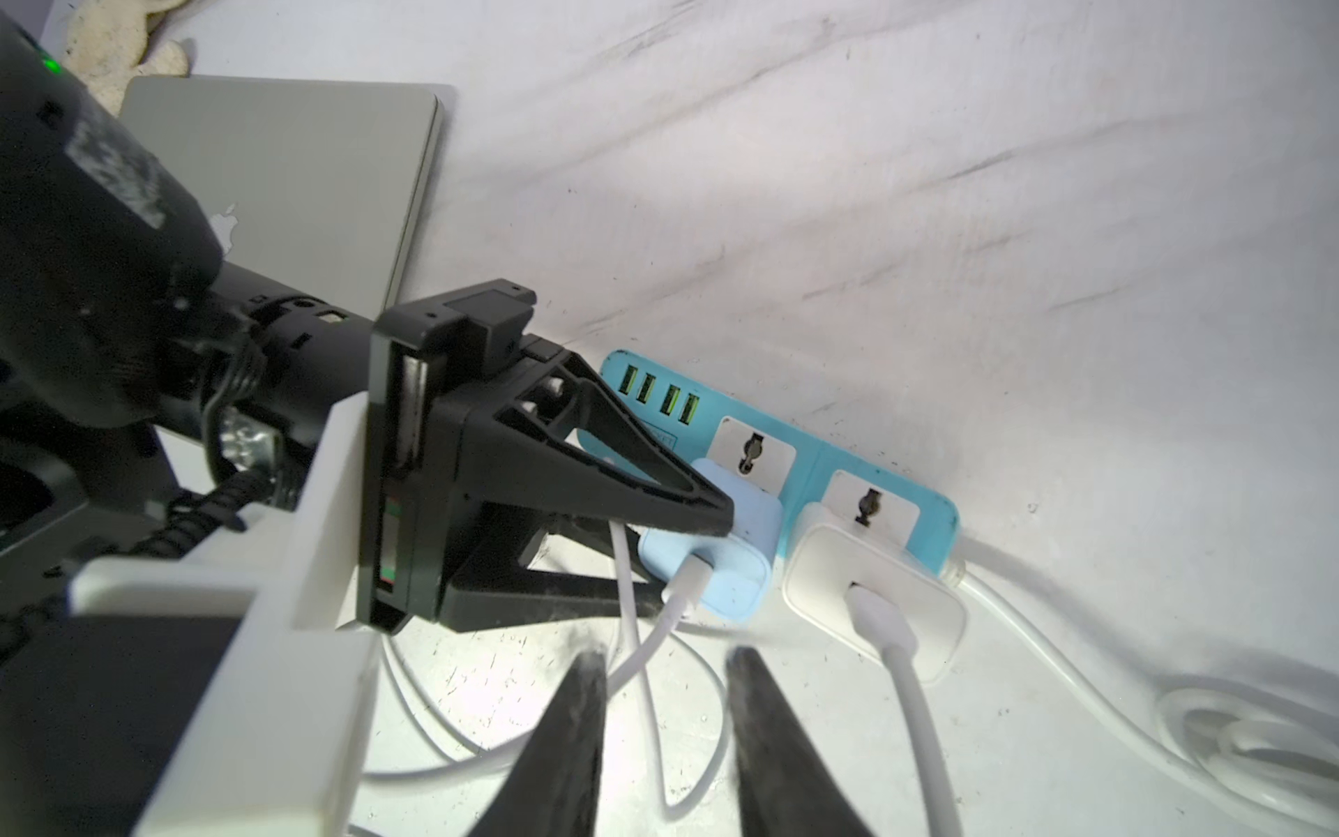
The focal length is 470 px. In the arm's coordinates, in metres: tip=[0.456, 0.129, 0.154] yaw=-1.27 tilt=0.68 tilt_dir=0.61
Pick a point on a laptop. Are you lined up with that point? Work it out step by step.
Laptop: pixel (300, 161)
Spot straight below the gripper: (707, 613)
Offset right in the picture ≈ -0.281 m
Offset up in the picture ≈ 0.241 m
Picture right, in the arm's axes = (cos(yaw), sin(yaw)) = (cos(-1.27), sin(-1.27)) = (0.296, -0.955)
Picture up, in the arm's axes = (-sin(yaw), cos(yaw)) = (0.955, 0.296)
Move = offset right × picture right + offset up × picture up = -0.281 × (0.296, -0.955) + 0.241 × (0.955, 0.296) = (0.147, 0.340) m
Target = tip + move = (0.456, 0.129) + (0.147, 0.340) = (0.603, 0.469) m
Distance to move = √(0.147² + 0.340²) = 0.370 m
Lined up (within 0.02 m)? 0.370 ≥ 0.02, so no
